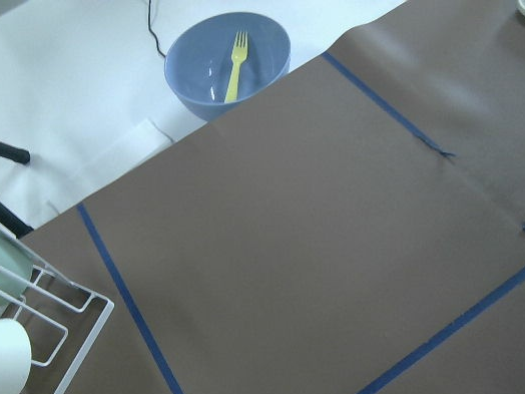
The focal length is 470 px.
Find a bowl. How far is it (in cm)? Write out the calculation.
Location: (199, 57)
Edge pixels: (174, 91), (279, 25)
Apparent size = √((279 − 174)² + (91 − 25)²) = 124 px
Physical size ≈ 19.4 cm
Distance = focal length × physical size ÷ apparent size = 470 × 19.4 ÷ 124 = 73.5 cm
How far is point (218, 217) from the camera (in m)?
0.565
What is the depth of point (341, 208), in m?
0.545
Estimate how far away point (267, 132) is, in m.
0.614
